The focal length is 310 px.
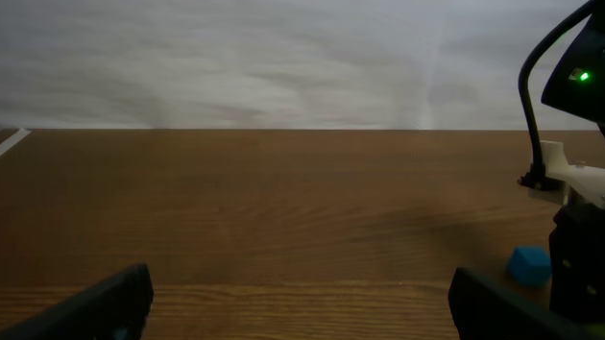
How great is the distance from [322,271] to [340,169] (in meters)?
0.214

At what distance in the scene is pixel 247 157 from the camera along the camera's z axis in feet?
1.752

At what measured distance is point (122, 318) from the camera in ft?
0.279

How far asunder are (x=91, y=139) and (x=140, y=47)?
19.7 centimetres

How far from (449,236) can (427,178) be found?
0.436ft

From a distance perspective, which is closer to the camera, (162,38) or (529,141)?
(162,38)

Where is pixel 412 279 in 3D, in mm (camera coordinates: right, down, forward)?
(111, 111, 315)

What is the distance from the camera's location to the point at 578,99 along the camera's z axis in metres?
0.195

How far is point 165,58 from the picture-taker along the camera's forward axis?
1.838 ft

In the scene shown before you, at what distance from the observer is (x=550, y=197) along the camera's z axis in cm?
27.4

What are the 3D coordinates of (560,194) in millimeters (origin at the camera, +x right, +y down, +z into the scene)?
(219, 21, 266)

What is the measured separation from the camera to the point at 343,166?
0.511 m

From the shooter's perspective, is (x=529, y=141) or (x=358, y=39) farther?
(x=529, y=141)

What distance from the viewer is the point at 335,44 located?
561 mm

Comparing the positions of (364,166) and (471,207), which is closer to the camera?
(471,207)

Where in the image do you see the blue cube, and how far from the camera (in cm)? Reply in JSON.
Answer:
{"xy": [529, 266], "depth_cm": 30.2}

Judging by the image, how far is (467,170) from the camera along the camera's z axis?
50.9cm

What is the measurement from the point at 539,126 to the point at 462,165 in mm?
279
